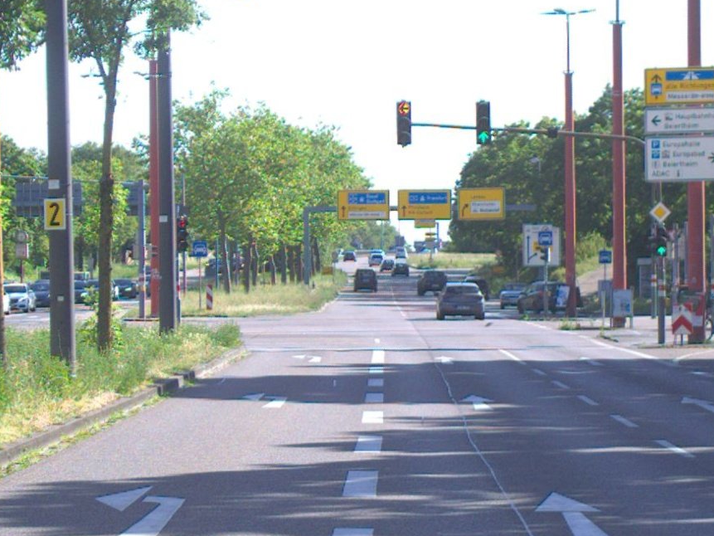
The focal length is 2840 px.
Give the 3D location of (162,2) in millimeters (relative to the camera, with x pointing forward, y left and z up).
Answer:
(44359, 3038, 4116)

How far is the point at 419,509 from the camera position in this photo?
19495mm

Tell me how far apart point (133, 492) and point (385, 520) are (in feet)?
8.90

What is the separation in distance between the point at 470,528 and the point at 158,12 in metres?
27.0

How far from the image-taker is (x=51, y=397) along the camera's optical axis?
30.2 metres

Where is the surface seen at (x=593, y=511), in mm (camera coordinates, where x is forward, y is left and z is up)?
(19681, -1625, -1667)

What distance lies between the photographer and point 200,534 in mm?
17415

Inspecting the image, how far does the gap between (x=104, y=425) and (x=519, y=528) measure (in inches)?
466

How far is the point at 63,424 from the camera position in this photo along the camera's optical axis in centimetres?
2745

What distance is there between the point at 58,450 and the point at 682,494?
21.6 feet

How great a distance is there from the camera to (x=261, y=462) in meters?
24.7

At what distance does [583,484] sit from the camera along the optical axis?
73.3 ft

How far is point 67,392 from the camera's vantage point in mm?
30896

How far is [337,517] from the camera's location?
19.0 m

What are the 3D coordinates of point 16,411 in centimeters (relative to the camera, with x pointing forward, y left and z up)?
(2526, 305, -127)

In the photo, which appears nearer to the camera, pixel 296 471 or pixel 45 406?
pixel 296 471

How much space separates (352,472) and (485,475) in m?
1.09

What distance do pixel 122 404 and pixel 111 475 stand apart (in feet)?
30.9

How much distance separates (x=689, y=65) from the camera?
240 feet
